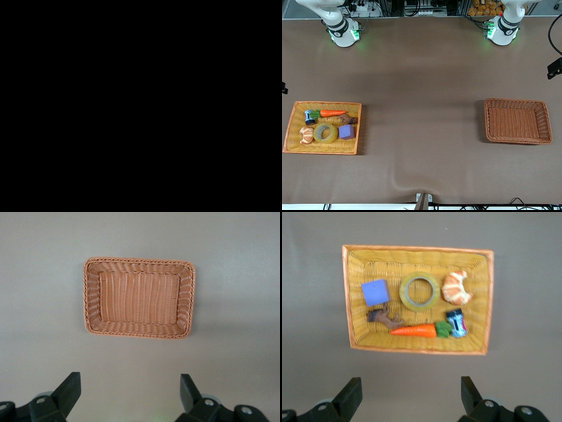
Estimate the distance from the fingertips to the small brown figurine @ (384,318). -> 13.8 inches
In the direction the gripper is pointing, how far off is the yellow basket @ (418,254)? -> 12.1 inches
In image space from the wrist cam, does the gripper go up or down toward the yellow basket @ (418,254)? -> up
